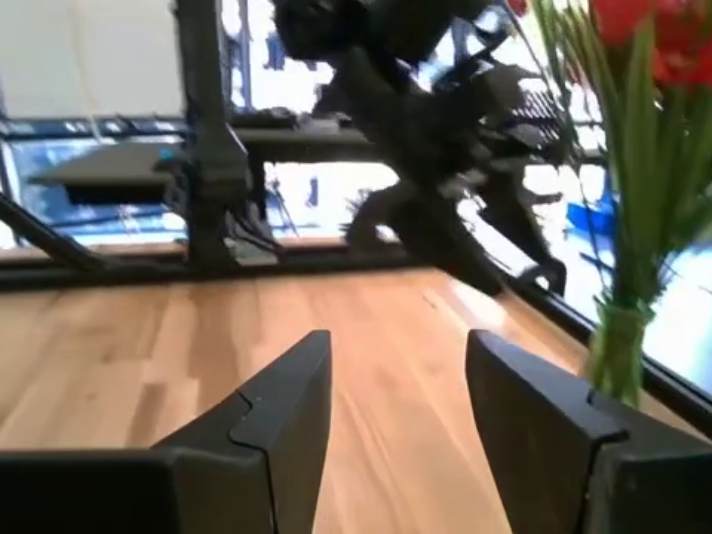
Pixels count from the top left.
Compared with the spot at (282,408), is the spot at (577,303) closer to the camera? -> No
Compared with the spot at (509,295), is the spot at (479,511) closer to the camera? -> Yes
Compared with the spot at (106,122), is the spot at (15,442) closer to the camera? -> Yes
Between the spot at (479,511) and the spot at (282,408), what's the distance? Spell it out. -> Twenty-six centimetres
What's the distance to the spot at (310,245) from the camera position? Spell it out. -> Sixty-eight centimetres
